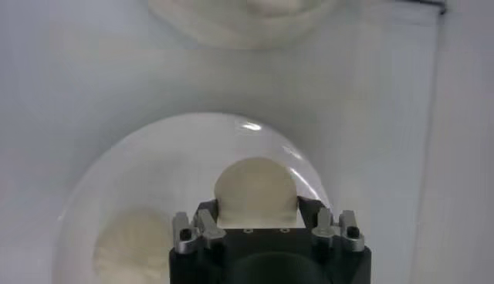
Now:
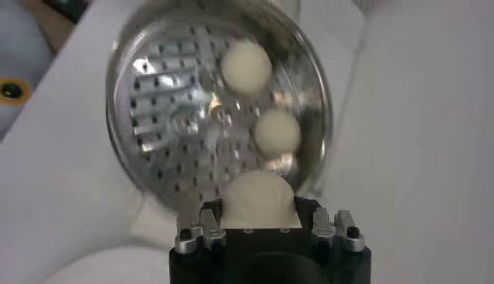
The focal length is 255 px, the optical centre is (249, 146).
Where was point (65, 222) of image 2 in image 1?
[92, 101]
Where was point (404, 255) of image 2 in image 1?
out of view
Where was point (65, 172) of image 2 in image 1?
[67, 30]
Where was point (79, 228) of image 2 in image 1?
[113, 106]
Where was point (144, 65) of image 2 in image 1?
out of view
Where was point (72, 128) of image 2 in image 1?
out of view
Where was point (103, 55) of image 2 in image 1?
out of view
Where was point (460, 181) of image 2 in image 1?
out of view
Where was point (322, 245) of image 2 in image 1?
on the gripper
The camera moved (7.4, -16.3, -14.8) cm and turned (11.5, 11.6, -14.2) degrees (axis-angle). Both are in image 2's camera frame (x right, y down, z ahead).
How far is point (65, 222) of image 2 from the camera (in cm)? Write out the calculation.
Same point in image 1: (92, 101)
Lens distortion: small
Corrected for the turn = (92, 101) rotated by (-11.5, -11.6, 14.2) degrees = (30, 101)
Parallax in y = 101 - 222 = -121 px
Pixels from centre = 101 - 146 = -45 px
Depth = (focal length * move down - pixels from centre * move ahead) / parallax = (255 * (-16.3) - (-45) * (-14.8)) / (-121) = (-4156.5 - 666) / (-121) = -4822.5 / (-121) = 39.9 cm
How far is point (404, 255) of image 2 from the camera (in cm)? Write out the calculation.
Same point in image 1: out of view, so can't triangulate
Depth: about 42.9 cm
